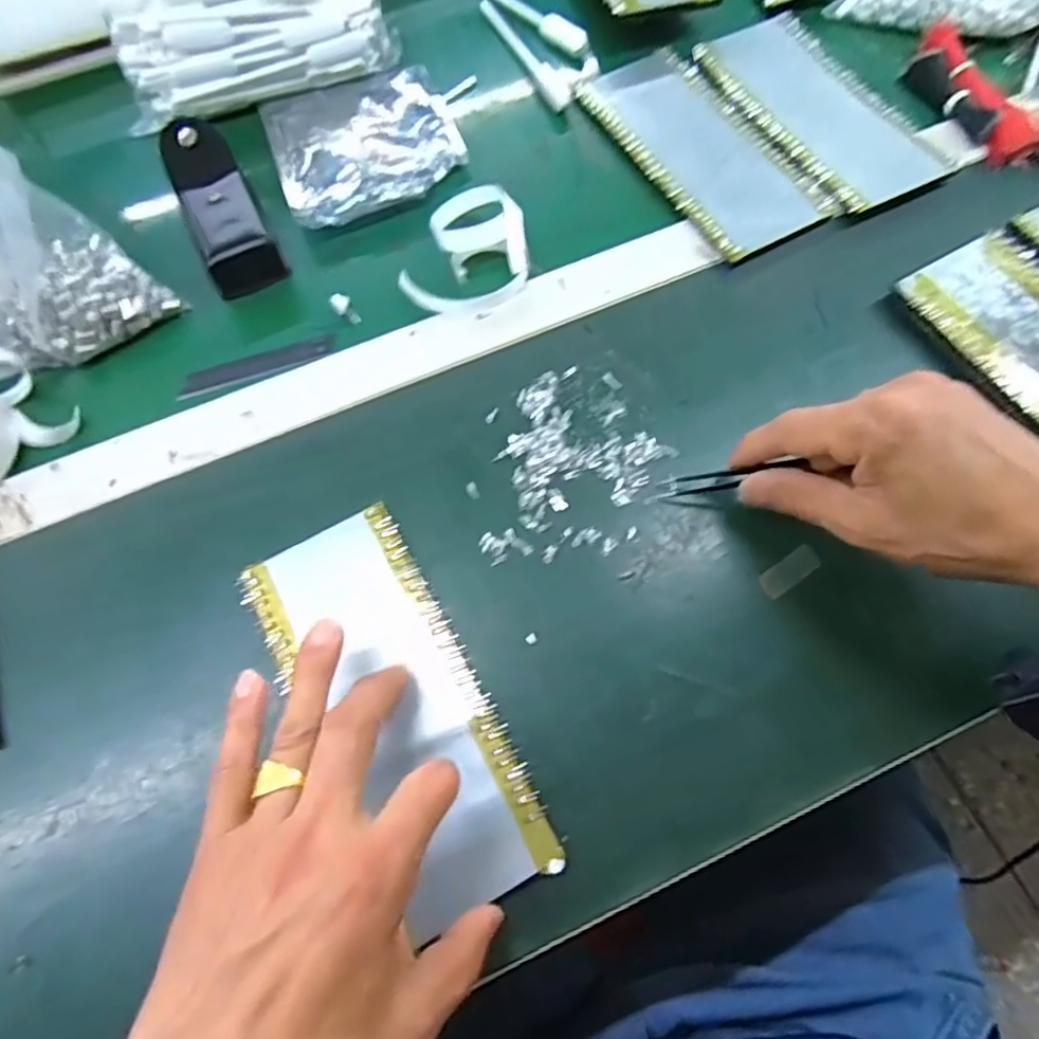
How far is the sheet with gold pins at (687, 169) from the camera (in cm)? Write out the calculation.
Edges: (617, 69), (788, 238)
Physical size ≈ 16.9 cm
Apparent size = √((788 - 617)² + (238 - 69)²) = 240 px
Focal length ≈ 670 px
Depth = focal length × physical size / apparent size = 670 × 16.9 / 240 = 47.2 cm
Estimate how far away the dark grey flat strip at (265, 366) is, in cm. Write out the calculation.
Edges: (179, 390), (333, 347)
Physical size ≈ 10.1 cm
Apparent size = √((333 - 179)² + (390 - 347)²) = 160 px
Depth = focal length × physical size / apparent size = 670 × 10.1 / 160 = 42.3 cm
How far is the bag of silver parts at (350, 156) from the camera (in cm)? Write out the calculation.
Edges: (277, 174), (454, 121)
Physical size ≈ 13.3 cm
Apparent size = √((454 - 277)² + (174 - 121)²) = 185 px
Depth = focal length × physical size / apparent size = 670 × 13.3 / 185 = 48.2 cm
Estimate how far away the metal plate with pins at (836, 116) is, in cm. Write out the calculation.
Edges: (732, 34), (908, 194)
Physical size ≈ 17.2 cm
Apparent size = √((908 - 732)² + (194 - 34)²) = 238 px
Depth = focal length × physical size / apparent size = 670 × 17.2 / 238 = 48.4 cm
